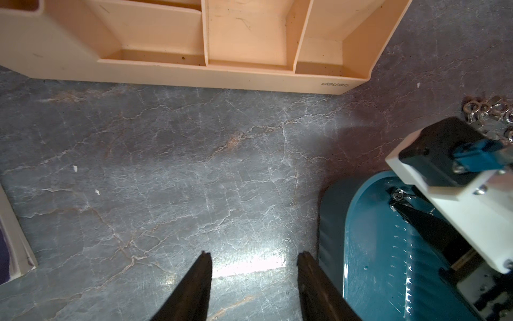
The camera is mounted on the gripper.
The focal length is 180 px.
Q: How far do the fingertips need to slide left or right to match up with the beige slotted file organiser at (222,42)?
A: From here, 3.0 centimetres to the left.
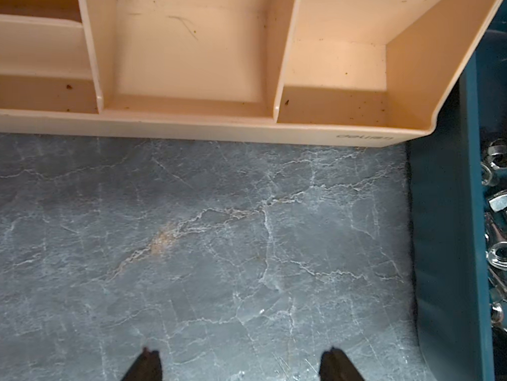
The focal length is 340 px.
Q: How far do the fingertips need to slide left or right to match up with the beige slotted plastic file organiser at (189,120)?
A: From here, 2.4 centimetres to the left.
